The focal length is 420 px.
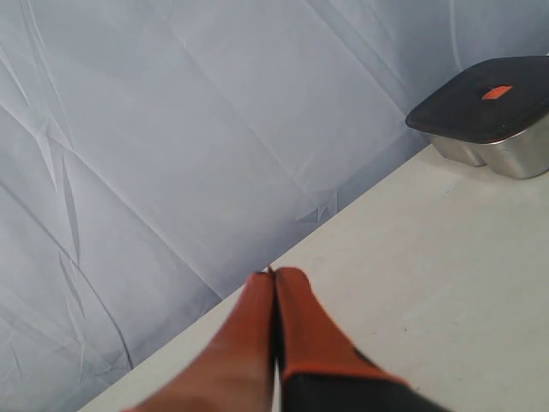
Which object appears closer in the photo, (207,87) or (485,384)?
(485,384)

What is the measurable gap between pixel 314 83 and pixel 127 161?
32.3cm

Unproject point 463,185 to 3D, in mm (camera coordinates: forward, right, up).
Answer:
(546, 244, 4)

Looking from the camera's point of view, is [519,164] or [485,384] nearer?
[485,384]

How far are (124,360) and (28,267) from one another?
9.51 inches

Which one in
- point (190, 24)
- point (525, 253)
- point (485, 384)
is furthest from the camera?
point (190, 24)

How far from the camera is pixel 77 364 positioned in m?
0.769

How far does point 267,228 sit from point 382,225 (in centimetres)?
22.4

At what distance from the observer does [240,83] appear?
663 millimetres

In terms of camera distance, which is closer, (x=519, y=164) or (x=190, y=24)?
(x=519, y=164)

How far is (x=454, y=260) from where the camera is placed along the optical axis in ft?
1.472

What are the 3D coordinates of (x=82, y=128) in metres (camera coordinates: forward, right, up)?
(0.645, -0.289, 0.092)

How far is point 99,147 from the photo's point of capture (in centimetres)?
65.8

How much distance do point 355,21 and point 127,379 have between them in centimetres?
69.3

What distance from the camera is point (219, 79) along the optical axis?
65.6 cm

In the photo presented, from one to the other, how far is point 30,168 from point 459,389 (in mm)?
633

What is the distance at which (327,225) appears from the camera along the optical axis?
0.705 m

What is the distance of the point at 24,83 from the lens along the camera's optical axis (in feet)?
2.017

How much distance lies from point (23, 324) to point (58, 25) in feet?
1.621

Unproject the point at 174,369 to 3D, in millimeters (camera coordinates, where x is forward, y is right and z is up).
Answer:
(639, -148, -270)

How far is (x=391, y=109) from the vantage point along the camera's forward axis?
28.23 inches

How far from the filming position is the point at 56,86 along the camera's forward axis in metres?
0.622

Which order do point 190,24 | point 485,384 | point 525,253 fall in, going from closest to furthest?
point 485,384, point 525,253, point 190,24
